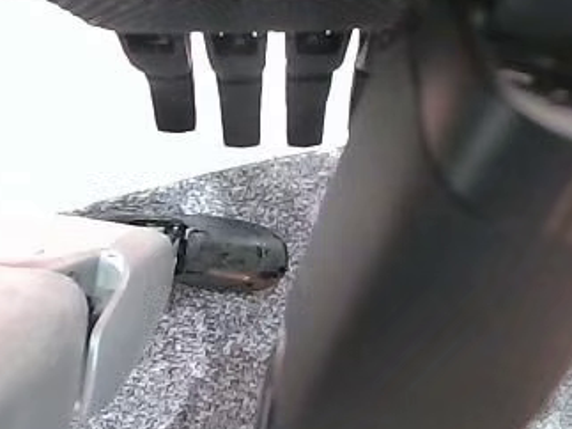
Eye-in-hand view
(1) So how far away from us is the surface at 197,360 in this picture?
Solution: 20.9 inches
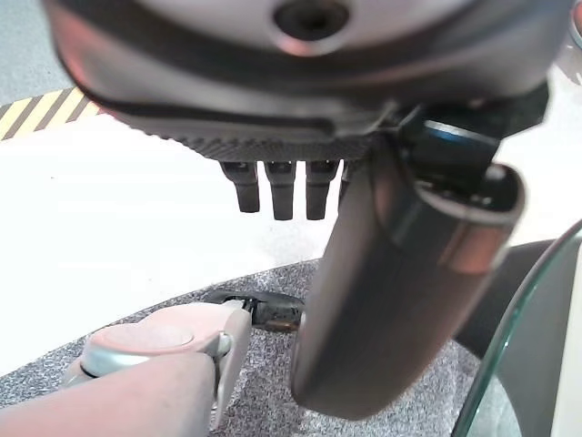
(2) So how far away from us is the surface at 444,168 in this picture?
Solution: 2.0 inches
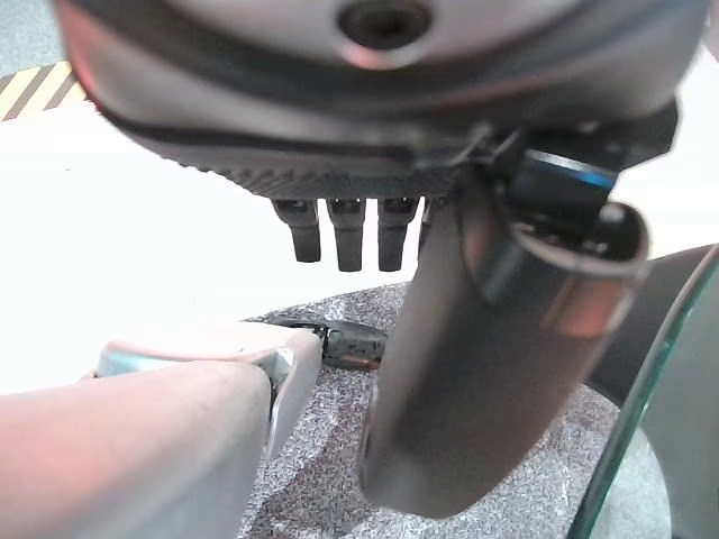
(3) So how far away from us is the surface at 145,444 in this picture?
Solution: 3.8 inches
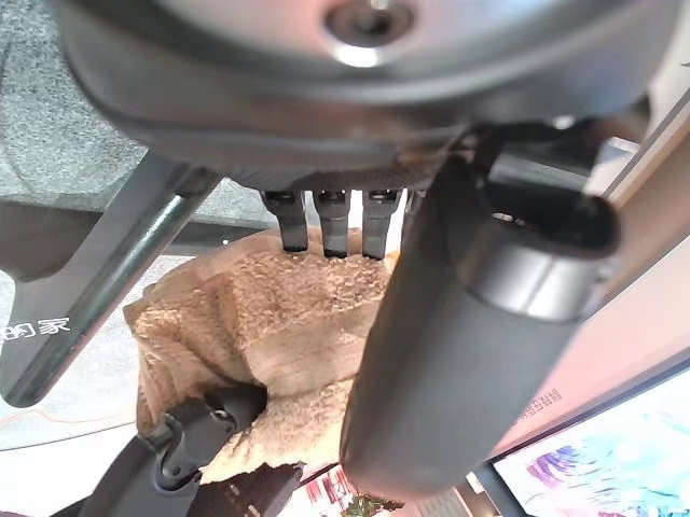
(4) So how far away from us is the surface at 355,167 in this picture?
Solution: 2.5 inches
